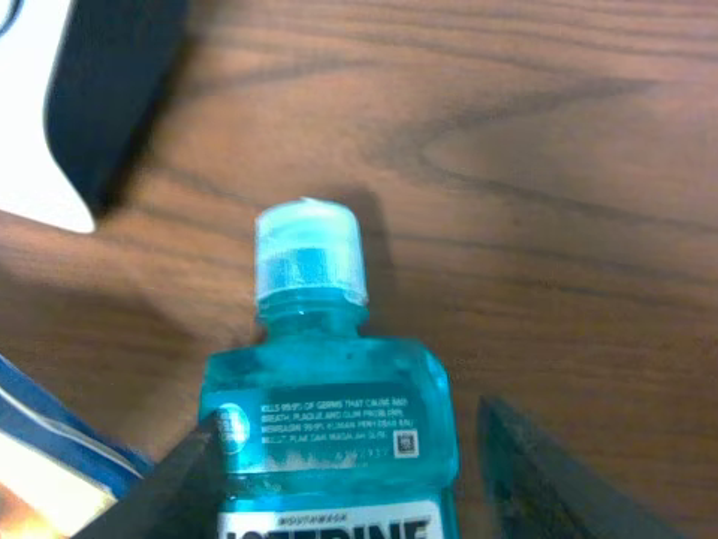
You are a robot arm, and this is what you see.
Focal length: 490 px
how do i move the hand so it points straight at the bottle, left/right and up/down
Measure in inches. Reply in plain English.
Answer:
Roughly 0.1 inches left and 0.5 inches up.
